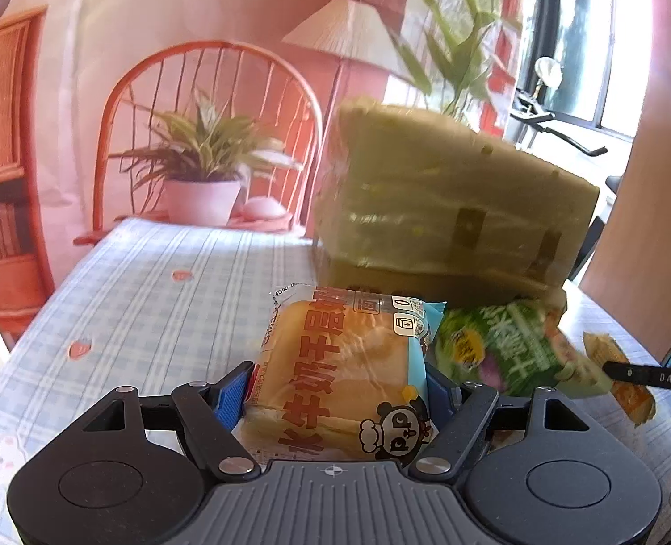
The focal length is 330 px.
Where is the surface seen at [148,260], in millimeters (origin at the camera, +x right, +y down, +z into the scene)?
(-245, -19, 391)

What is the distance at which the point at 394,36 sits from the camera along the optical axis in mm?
526

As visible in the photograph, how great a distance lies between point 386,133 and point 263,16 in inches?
15.58

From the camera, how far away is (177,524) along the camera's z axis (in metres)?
0.039

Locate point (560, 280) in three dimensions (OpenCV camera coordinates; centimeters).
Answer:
(27.3, 0.7, 33.8)

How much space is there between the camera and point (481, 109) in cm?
68.9

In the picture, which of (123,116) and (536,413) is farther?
(123,116)

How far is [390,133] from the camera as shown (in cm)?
25.0

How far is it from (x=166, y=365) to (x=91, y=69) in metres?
0.485

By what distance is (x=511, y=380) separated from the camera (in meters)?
0.223

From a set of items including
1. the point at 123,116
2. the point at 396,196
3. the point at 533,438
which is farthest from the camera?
the point at 123,116

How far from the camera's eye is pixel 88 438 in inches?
2.19

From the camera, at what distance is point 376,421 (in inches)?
4.17

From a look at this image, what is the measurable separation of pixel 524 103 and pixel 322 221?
1.478m

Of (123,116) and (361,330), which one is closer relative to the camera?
(361,330)

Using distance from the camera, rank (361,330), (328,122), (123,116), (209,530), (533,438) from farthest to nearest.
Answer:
(328,122) → (123,116) → (361,330) → (533,438) → (209,530)

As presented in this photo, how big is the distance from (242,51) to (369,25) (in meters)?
0.242

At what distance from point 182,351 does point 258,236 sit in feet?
0.910

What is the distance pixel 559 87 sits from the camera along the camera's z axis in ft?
4.635

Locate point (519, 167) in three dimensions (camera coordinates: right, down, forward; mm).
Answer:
(169, -99, 264)

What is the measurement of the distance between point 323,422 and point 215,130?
0.533 metres

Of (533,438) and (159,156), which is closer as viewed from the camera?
(533,438)

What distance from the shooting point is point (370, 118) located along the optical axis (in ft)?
0.808
